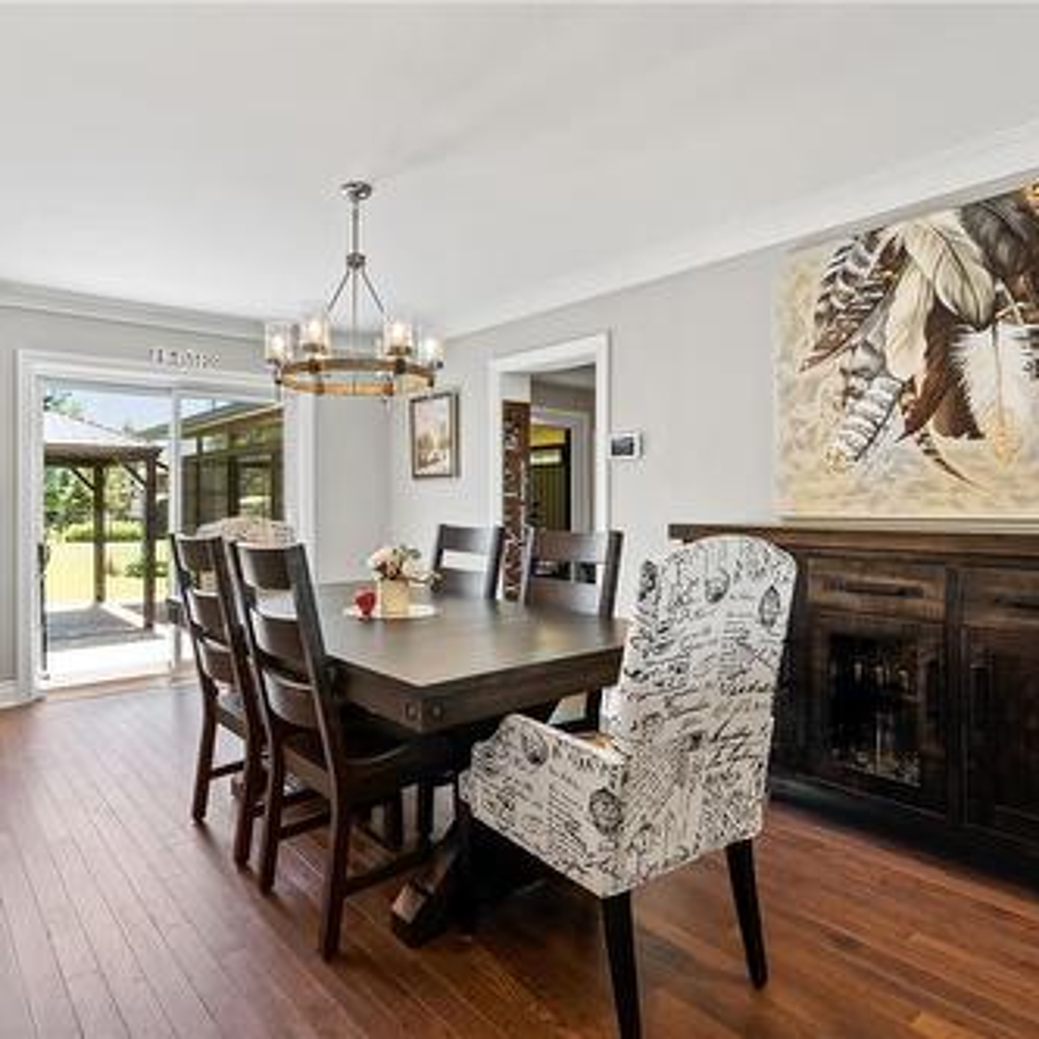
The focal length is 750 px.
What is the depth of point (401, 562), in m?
2.676
